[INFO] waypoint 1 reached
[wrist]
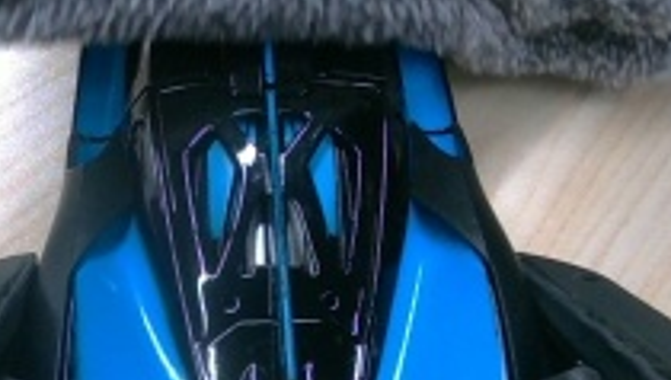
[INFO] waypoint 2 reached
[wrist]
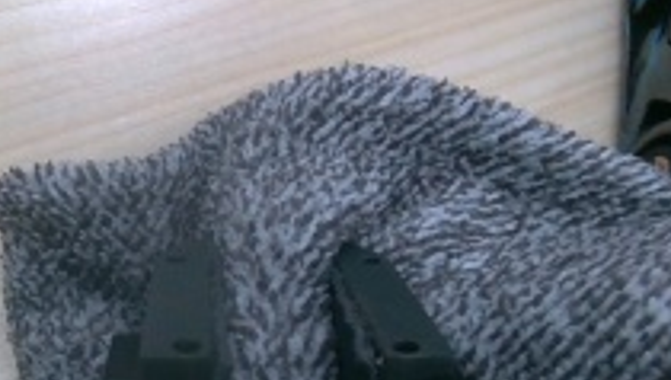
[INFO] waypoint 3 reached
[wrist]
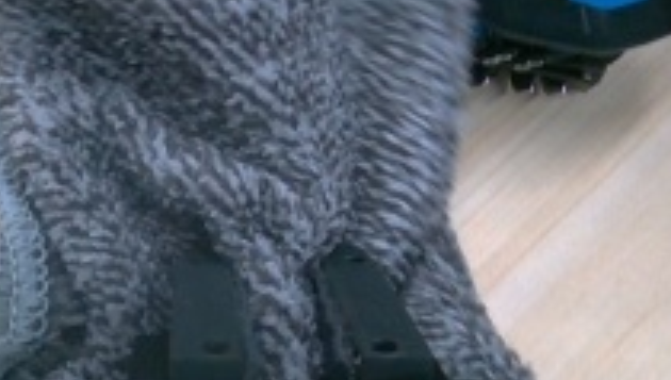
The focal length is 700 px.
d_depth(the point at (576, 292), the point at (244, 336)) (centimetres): 8
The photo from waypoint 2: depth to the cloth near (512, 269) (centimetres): 10
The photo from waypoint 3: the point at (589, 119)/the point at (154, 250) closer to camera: point at (154, 250)
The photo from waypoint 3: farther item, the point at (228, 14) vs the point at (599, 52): point at (599, 52)
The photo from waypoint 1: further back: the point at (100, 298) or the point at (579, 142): point at (579, 142)
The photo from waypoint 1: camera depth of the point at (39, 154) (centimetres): 13
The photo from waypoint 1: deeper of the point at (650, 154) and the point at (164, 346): point at (650, 154)
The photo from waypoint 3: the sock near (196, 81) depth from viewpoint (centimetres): 9
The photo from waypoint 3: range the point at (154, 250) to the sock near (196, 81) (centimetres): 2
